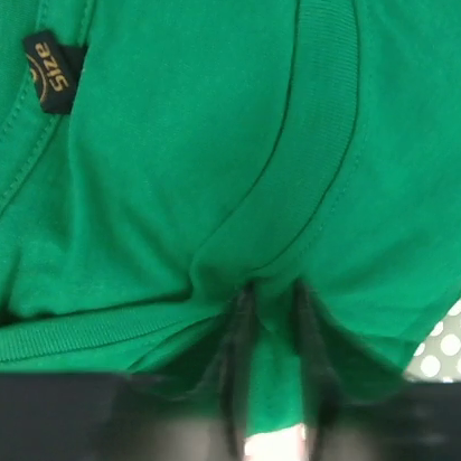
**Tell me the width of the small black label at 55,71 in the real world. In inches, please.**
Roughly 0.4 inches.

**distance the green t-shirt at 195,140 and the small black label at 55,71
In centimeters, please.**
roughly 3.5 centimeters

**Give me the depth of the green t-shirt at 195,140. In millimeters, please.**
The camera is 113 millimeters from the green t-shirt at 195,140.

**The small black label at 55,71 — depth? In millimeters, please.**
About 101 millimeters.

